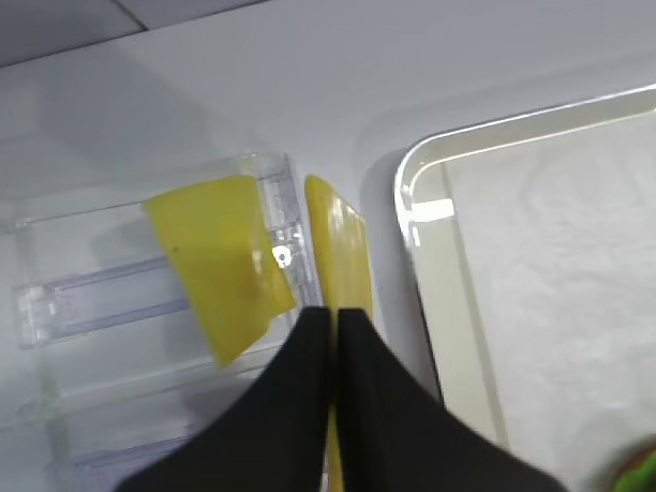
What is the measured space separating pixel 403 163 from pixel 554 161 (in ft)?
0.299

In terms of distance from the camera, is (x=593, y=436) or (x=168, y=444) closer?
(x=593, y=436)

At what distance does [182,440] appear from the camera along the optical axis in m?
0.324

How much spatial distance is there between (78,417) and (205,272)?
0.524 ft

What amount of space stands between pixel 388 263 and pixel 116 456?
7.94 inches

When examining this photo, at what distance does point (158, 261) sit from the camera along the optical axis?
12.84 inches

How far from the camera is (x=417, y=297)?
1.014 feet

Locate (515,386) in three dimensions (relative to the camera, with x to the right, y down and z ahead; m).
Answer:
(0.107, 0.080, 0.304)

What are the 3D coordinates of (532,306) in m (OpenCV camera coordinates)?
(0.117, 0.034, 0.304)

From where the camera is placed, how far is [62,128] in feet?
1.094

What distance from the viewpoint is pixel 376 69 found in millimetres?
315

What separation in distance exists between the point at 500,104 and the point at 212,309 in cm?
20.2

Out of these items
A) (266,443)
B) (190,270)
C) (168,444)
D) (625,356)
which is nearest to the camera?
(266,443)

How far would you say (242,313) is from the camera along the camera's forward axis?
0.251 metres

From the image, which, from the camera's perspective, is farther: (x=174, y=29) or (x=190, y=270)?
(x=174, y=29)

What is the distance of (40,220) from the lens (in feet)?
1.093

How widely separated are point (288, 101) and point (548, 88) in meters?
0.154

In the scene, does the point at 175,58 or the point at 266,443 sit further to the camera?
the point at 175,58

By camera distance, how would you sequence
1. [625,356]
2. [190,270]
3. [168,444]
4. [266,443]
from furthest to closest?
[168,444] > [625,356] > [190,270] > [266,443]

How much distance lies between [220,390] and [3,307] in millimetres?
146

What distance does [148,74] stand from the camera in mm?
329

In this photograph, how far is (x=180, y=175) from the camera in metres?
0.326

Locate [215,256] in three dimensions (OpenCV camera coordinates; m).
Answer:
(-0.052, 0.005, 0.245)
